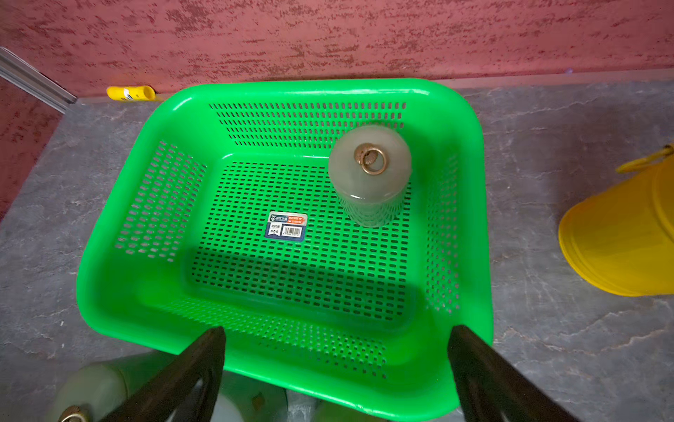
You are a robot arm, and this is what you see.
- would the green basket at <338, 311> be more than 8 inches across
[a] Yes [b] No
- [a]
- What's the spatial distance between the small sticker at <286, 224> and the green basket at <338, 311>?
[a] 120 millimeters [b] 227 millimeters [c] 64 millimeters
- [a]
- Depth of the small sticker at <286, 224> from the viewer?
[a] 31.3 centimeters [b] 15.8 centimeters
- [a]
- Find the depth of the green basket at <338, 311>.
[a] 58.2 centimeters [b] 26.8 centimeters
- [b]
